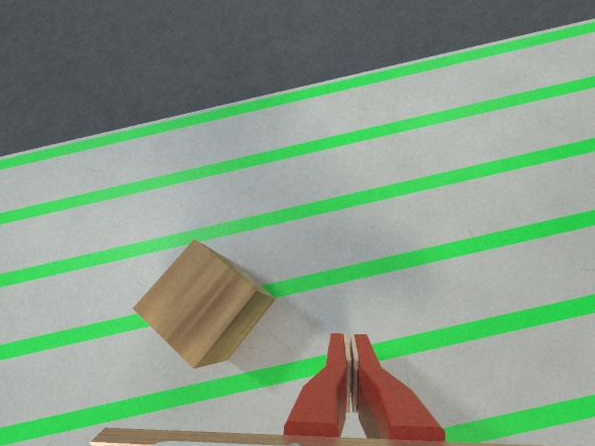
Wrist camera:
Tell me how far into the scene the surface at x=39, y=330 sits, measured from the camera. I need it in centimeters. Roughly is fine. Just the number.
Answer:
20
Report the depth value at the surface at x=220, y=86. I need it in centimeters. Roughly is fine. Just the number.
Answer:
127
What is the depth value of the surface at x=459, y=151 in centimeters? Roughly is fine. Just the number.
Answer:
19
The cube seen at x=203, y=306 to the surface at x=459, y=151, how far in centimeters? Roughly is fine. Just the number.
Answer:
17
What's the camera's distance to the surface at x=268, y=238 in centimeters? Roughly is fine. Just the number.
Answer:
20
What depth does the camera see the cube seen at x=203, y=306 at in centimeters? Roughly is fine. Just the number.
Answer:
15
